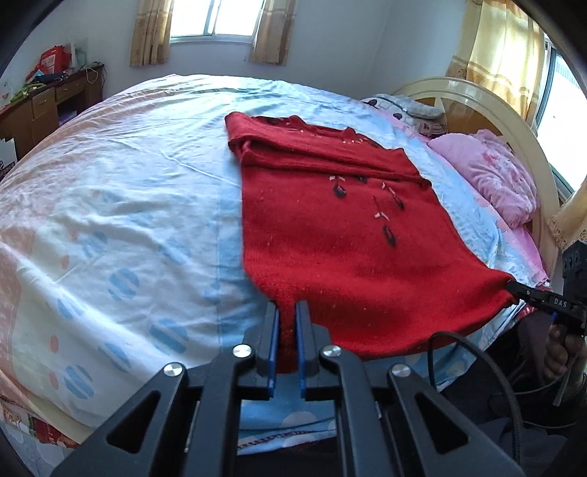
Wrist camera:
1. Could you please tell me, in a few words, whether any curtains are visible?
Yes, curtains are visible.
2. What's the z-distance of the bed at (110, 176) from the camera (cm)?
21.1
3. What is the depth value of point (292, 218) (cm)?
22.1
4. What's the z-distance of point (403, 93) from the camera (cm)?
133.5
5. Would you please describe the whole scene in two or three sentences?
A red garment is spread out on a bed with pale blue and white patterned bedding, and a pink pillow lies near the curved headboard. Black gripper jaws reach in from the bottom of the view, while another black gripper at the right holds an end of the garment. A dark wooden piece of furniture stands at the left side of the room.
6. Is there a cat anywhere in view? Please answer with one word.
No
